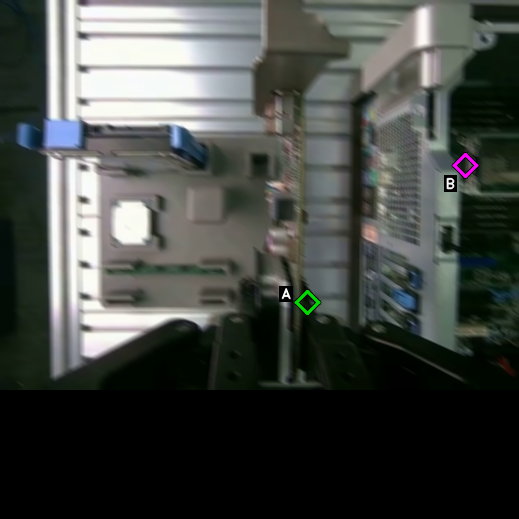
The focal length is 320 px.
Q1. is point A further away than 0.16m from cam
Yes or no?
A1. No

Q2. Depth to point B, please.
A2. Approximately 0.378m

